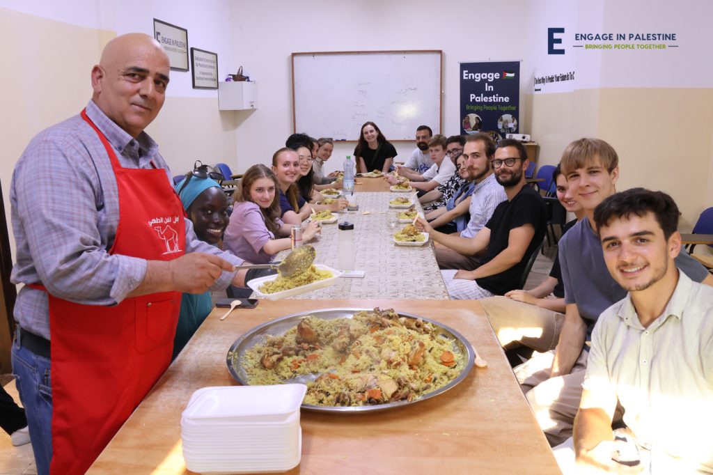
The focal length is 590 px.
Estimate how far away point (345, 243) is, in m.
2.791
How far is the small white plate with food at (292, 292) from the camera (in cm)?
213.1
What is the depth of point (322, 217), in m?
4.285
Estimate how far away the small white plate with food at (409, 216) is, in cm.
428.9
